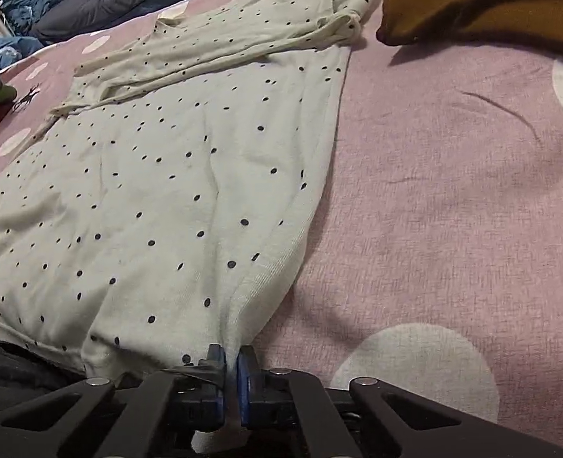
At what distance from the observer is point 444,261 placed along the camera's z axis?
14.5cm

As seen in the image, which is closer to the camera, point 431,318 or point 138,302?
point 431,318

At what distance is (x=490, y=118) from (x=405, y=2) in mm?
113

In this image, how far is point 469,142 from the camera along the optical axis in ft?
0.550

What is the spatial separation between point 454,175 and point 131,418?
0.514 ft

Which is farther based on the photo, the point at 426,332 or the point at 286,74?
the point at 286,74

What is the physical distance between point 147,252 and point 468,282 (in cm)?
16.3

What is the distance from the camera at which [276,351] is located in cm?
15.7

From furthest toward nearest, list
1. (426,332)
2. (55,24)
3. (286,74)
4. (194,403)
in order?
(55,24)
(286,74)
(426,332)
(194,403)

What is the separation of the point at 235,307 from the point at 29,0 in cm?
228.0

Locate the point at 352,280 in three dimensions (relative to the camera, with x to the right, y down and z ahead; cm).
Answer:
(2.9, 2.0, 15.7)

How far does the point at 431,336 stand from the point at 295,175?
0.367ft

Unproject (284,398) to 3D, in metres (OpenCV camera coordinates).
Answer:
(0.002, 0.042, 0.091)

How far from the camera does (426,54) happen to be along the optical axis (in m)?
0.224

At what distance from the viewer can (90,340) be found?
0.624 feet

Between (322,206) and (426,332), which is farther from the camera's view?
(322,206)

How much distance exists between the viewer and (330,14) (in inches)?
12.33

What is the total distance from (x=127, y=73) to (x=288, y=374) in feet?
1.578

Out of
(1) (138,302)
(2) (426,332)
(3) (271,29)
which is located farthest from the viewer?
(3) (271,29)

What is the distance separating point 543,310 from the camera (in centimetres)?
11.3

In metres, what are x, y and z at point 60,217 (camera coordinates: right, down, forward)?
(-0.177, -0.012, 0.279)

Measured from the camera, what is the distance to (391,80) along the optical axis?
0.230 m

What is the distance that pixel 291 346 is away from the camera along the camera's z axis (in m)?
0.156
